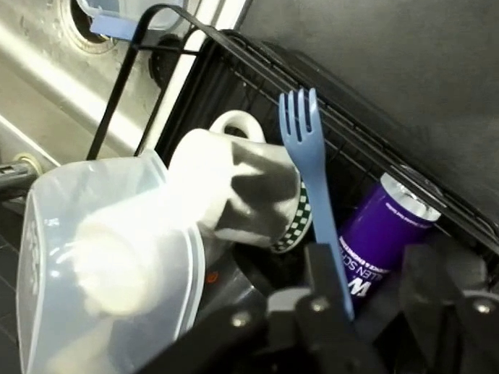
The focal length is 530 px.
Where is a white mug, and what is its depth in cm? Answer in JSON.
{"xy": [233, 177], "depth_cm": 35.6}
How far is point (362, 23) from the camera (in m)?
0.422
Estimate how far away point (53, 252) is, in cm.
34.1
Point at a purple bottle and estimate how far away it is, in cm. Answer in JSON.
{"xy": [391, 221], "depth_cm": 35.4}
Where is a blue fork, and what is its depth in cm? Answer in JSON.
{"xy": [301, 135], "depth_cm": 32.9}
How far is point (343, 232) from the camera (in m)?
0.381
